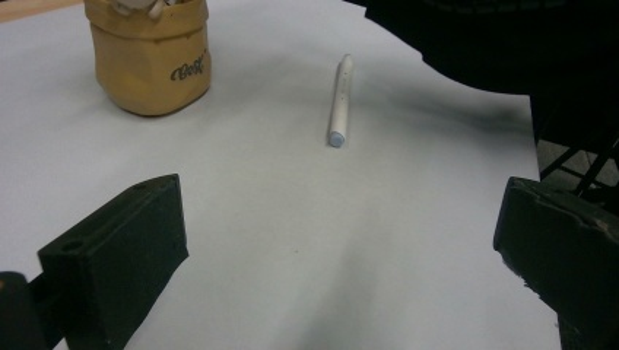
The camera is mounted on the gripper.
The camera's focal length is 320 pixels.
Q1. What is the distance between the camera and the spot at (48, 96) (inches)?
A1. Roughly 9.4 in from the viewpoint.

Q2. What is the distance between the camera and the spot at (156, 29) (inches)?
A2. I'd estimate 7.9 in.

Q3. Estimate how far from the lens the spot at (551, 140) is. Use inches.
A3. I'd estimate 45.0 in.

